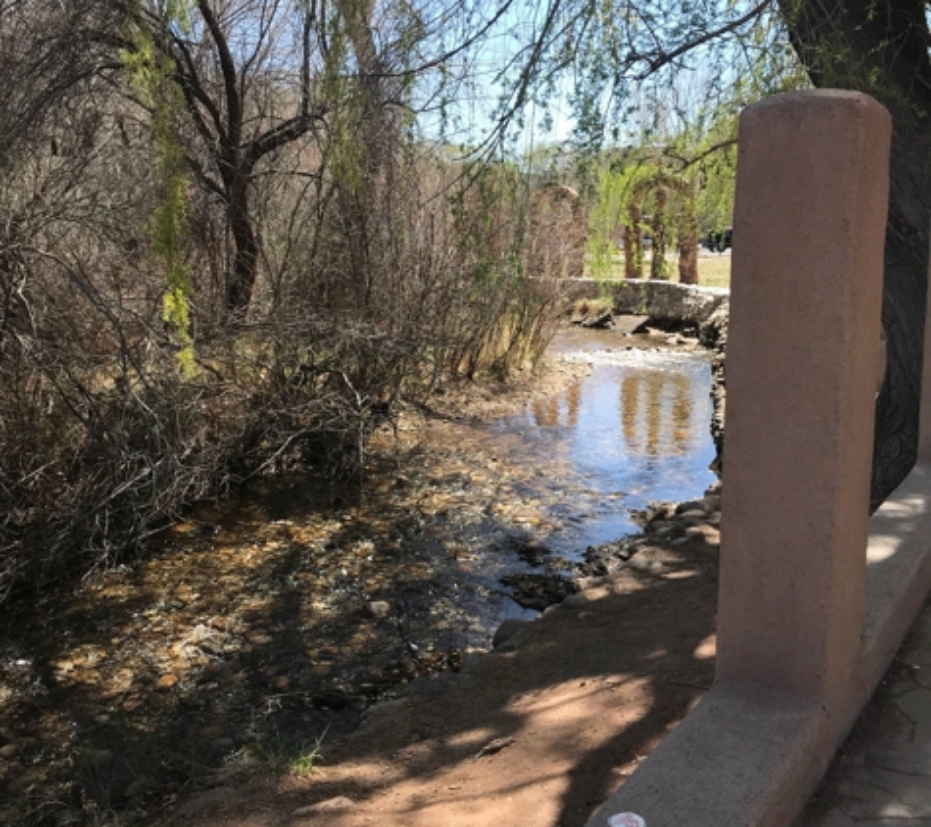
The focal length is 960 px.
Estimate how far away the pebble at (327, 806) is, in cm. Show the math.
Edge pixels: (293, 812), (355, 805)
Real span: about 24.1 cm
Span in the image = sqrt((355 - 293)^2 + (812 - 805)^2) = 62 px
Depth = focal length * real span / span in the image = 960 * 24.1 / 62 = 373.2 cm
